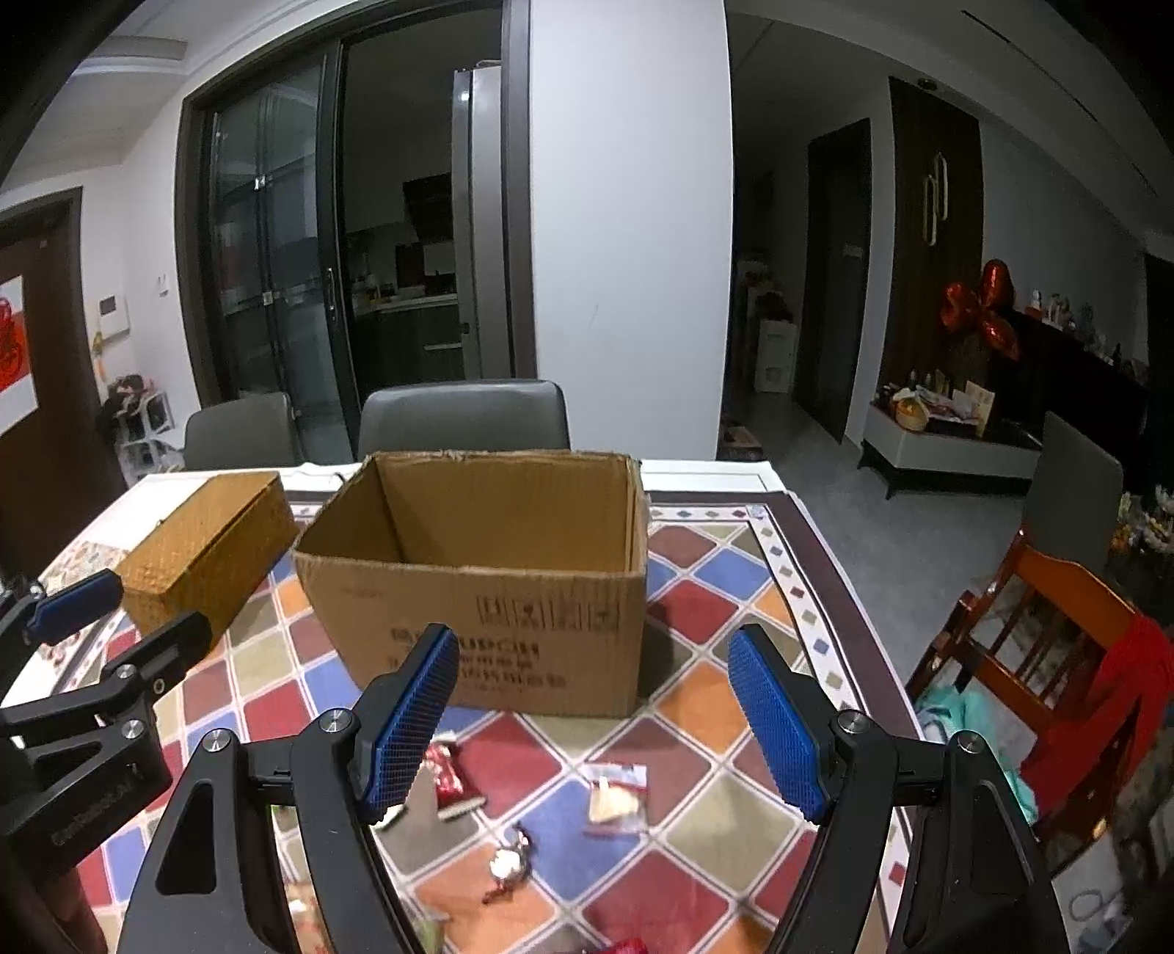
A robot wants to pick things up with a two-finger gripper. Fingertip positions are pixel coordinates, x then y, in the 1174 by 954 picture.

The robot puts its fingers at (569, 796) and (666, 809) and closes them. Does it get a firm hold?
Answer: Yes

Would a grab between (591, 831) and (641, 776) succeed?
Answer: No

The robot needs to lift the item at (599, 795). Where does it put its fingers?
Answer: [[573, 800], [663, 804]]

